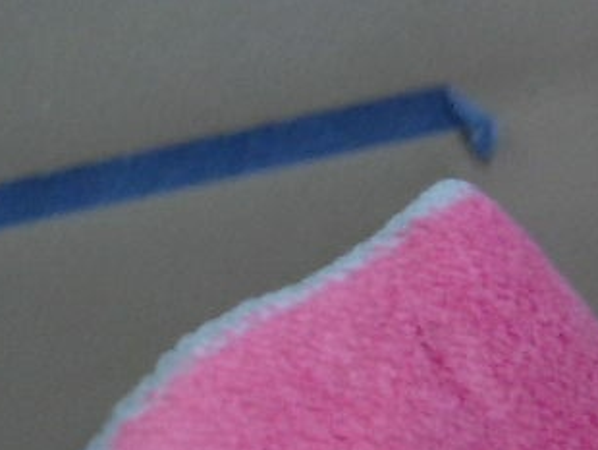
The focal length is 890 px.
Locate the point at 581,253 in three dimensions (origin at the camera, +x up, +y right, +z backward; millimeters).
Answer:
(-6, 59, -194)

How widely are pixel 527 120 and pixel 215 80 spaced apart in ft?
0.21

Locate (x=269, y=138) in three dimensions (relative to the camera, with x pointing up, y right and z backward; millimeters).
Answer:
(18, -6, -188)

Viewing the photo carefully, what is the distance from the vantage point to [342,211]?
0.624ft

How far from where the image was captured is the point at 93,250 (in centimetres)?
18.9

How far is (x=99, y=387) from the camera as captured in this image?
19.2cm

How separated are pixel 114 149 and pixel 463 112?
2.86 inches

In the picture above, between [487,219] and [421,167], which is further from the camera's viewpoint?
[421,167]

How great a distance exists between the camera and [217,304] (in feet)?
0.63

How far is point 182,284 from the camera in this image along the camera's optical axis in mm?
190

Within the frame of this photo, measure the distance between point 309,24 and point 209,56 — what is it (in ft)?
0.07

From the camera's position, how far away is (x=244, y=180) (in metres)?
0.19

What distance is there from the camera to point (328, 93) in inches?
7.39

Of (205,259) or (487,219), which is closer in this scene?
(487,219)

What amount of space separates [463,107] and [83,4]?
80 mm

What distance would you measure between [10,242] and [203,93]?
52 millimetres

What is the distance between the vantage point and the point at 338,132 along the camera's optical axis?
0.619ft

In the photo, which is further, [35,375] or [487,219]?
[35,375]

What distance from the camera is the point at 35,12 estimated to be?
18.3cm

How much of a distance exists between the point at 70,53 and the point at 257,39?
39 mm

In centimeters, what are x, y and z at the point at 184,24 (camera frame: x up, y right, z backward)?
(4.1, -2.4, -18.5)
